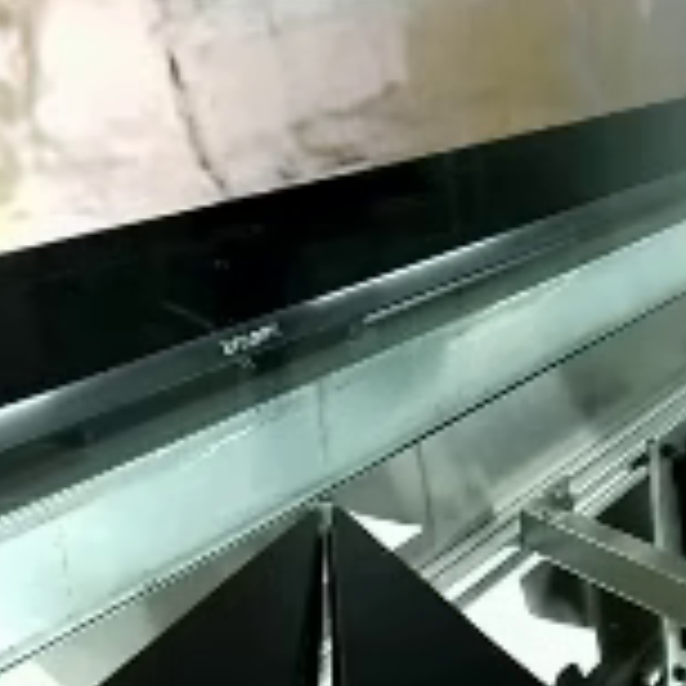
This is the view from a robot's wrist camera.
Input: Next: the spot at (656, 159) or the spot at (396, 419), which is closer to the camera?
Output: the spot at (396, 419)
Input: Farther one, the spot at (428, 190) or the spot at (598, 625)?
Output: the spot at (598, 625)
Input: Can you tell how far the spot at (136, 69) is from the camera? In centimetres, please. Roughly is fine. Spell it out.
Output: thirty-two centimetres
